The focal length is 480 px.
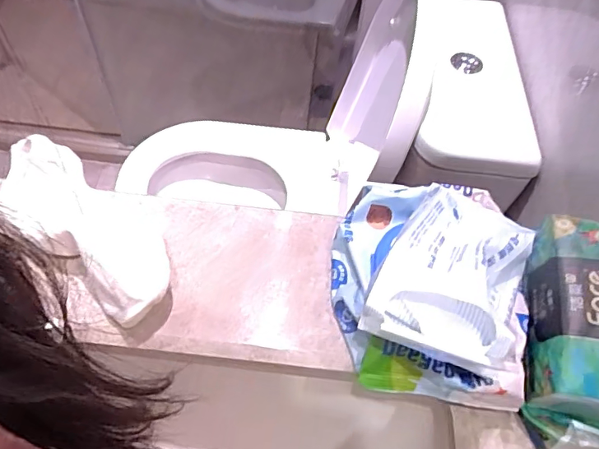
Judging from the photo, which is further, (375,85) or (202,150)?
(202,150)

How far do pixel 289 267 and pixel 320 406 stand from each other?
0.127 meters

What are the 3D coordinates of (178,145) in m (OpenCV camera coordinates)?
(-0.283, -0.185, 1.134)

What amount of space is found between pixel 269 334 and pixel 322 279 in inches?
2.61

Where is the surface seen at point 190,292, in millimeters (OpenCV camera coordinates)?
(-88, 55, 387)

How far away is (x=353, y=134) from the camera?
3.756 ft

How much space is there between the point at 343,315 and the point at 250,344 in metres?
0.074

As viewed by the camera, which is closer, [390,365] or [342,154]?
[390,365]

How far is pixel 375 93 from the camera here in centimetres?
102.9

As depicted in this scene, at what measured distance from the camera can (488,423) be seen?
1.129ft

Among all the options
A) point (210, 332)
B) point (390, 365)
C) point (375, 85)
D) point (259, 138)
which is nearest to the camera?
point (390, 365)

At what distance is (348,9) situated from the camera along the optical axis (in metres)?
1.473

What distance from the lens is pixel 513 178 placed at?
64.2cm

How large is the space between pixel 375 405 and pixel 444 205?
0.609 feet

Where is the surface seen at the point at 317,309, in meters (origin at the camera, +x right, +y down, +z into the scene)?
(0.014, 0.069, 0.388)

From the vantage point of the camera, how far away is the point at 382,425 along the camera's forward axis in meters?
0.426

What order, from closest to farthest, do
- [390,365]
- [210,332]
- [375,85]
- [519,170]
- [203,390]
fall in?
[390,365] → [210,332] → [203,390] → [519,170] → [375,85]

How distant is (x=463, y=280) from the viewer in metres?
0.311

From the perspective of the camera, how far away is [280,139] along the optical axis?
1.118m

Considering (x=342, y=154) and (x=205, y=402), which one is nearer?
(x=205, y=402)

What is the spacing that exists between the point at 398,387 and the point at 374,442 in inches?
5.15

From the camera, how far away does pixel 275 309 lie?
384 millimetres

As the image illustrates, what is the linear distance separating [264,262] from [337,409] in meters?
0.146
